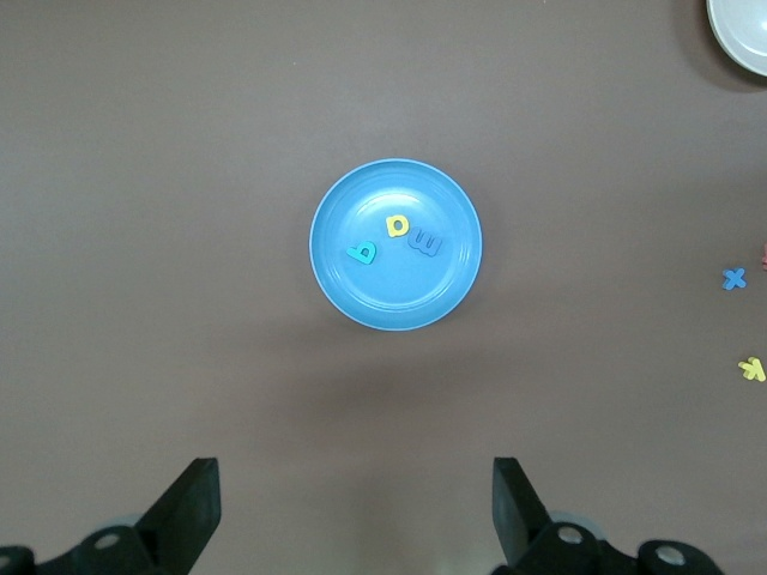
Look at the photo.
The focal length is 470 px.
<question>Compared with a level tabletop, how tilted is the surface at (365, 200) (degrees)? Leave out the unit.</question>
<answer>9</answer>
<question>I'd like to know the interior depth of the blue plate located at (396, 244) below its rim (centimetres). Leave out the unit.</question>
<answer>1.8</answer>
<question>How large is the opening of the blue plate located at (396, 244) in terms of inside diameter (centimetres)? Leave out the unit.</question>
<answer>18.6</answer>
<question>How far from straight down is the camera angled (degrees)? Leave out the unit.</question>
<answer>9</answer>
